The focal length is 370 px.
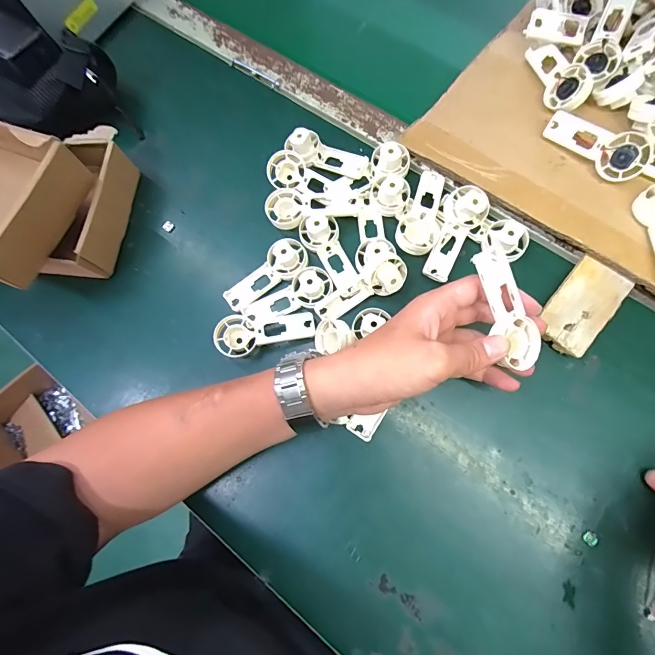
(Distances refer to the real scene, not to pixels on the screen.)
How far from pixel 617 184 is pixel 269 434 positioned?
1.261ft

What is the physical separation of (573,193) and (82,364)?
20.98 inches

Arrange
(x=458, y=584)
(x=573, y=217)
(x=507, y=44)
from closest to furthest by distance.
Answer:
(x=458, y=584) < (x=573, y=217) < (x=507, y=44)

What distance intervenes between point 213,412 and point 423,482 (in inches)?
7.53

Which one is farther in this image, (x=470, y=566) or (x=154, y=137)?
(x=154, y=137)

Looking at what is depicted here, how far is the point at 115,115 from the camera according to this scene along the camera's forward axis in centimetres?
44.1

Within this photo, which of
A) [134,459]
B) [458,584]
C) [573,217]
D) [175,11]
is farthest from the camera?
[175,11]

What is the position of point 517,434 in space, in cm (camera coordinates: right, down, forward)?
(16.7, 9.4, 32.9)

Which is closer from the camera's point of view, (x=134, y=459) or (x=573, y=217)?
(x=134, y=459)

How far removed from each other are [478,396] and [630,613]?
0.195 m

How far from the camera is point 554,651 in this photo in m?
0.289

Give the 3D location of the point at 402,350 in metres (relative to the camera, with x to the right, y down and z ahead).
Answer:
(0.049, 0.015, 0.247)

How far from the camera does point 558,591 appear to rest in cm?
29.8

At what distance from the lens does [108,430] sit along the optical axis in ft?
0.947

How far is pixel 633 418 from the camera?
1.046 feet

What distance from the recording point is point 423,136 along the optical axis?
397mm

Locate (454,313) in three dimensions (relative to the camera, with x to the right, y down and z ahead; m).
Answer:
(0.095, -0.010, 0.278)

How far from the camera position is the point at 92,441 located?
0.287 metres

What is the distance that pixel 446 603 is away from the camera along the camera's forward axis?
0.304 metres

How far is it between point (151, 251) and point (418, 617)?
425mm

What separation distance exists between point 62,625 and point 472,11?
76.8cm

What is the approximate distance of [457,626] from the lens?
0.299 m

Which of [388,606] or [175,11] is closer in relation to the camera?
[388,606]
